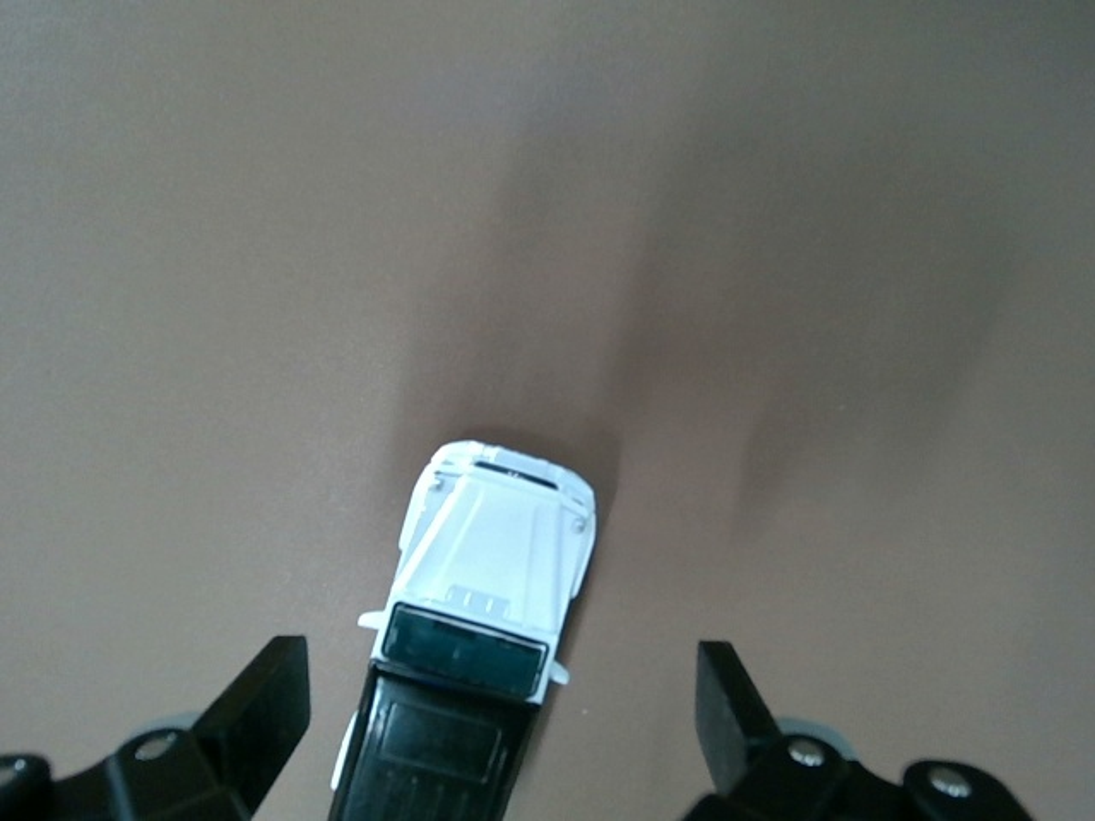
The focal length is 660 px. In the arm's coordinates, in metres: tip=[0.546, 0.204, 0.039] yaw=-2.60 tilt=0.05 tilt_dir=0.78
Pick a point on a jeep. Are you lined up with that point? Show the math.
Jeep: at (481, 635)
Spot straight below the gripper: (508, 654)
Offset right in the picture ≈ -0.006 m
Offset up in the picture ≈ 0.005 m
Picture right, in the arm's axes = (cos(yaw), sin(yaw)) = (cos(-2.60), sin(-2.60)) = (-0.857, -0.516)
Picture up, in the arm's axes = (-sin(yaw), cos(yaw)) = (0.516, -0.857)
Move = offset right × picture right + offset up × picture up = -0.006 × (-0.857, -0.516) + 0.005 × (0.516, -0.857) = (0.008, -0.001) m
Target = tip + move = (0.546, 0.204) + (0.008, -0.001) = (0.554, 0.203) m
Length of the move = √(0.008² + (-0.001)²) = 0.008 m
Lined up (within 0.02 m)? 0.008 < 0.02, so yes
